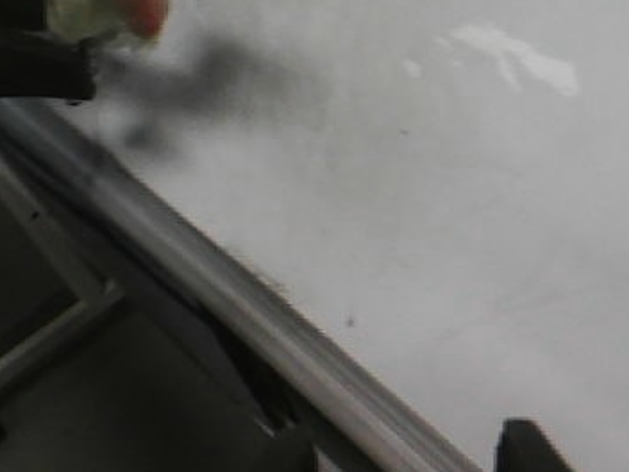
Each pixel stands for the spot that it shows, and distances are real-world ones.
* **direct distance pixel (6, 109)–pixel (209, 174):** 134 millimeters.
* **measured depth of pixel (25, 93):** 266 millimeters.
* **pixel (617, 154) to pixel (63, 431) dist:** 1385 millimeters.
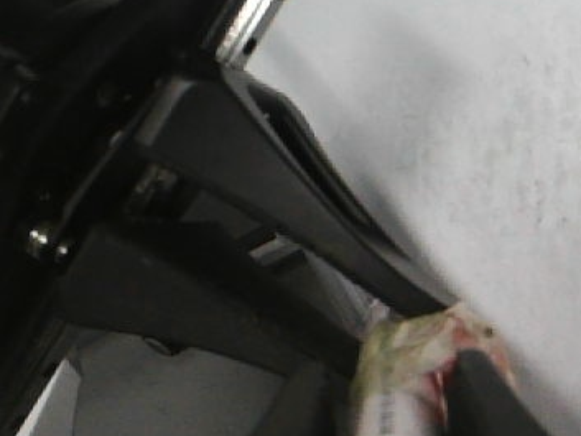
* **direct distance pixel (497, 239)–pixel (223, 221):** 90 millimeters.
* **measured depth of pixel (497, 239):** 246 millimeters.
* **pixel (48, 157) to pixel (158, 270) dist:** 33 millimeters.
